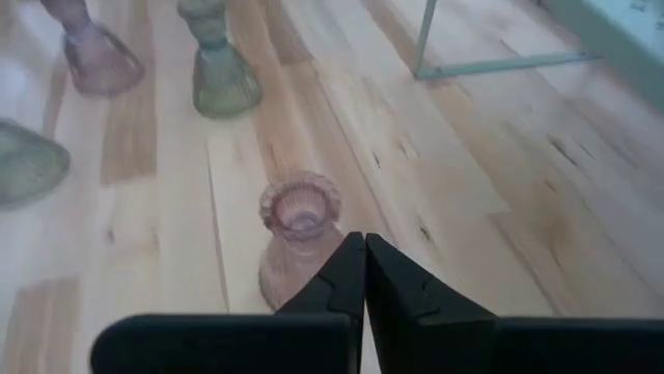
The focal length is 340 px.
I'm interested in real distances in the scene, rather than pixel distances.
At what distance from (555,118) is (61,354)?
0.426m

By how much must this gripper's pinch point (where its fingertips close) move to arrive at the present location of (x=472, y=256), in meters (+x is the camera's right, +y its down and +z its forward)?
(0.088, 0.029, 0.129)

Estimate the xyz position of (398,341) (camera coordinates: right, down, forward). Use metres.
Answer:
(0.013, 0.030, 0.067)

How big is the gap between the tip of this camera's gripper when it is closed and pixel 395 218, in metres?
0.151

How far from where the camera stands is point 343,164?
0.939ft

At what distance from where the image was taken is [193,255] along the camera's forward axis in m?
0.238

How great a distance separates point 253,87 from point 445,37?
237 millimetres

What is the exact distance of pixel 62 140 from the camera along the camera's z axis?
301mm

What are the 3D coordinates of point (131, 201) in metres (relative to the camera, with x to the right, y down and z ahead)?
(-0.159, 0.009, 0.264)

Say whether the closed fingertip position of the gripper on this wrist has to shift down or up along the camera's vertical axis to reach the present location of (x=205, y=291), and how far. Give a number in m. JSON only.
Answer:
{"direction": "down", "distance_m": 0.049}

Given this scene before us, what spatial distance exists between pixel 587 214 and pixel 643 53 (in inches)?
6.90

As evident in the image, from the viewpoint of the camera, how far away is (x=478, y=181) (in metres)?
0.277

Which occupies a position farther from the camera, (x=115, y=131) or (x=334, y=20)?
(x=334, y=20)

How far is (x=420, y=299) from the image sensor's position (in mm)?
63

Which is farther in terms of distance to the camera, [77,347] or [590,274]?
[590,274]

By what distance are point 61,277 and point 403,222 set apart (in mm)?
241

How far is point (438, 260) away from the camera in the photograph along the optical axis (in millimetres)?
236

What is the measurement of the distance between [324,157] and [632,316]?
239 millimetres

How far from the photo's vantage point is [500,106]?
0.330 meters

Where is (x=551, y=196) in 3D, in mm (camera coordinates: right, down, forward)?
(174, 6, 268)

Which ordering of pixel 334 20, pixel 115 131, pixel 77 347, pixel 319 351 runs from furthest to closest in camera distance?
1. pixel 334 20
2. pixel 115 131
3. pixel 77 347
4. pixel 319 351

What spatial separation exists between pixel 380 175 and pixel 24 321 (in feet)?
0.856

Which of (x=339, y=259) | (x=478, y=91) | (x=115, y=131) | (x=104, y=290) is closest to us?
(x=339, y=259)

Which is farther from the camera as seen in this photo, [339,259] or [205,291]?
[205,291]

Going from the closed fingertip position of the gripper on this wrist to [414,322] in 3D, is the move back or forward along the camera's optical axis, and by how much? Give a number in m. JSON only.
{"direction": "back", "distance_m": 0.051}

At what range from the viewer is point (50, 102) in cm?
33.0

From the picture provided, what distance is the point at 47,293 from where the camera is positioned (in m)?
0.221
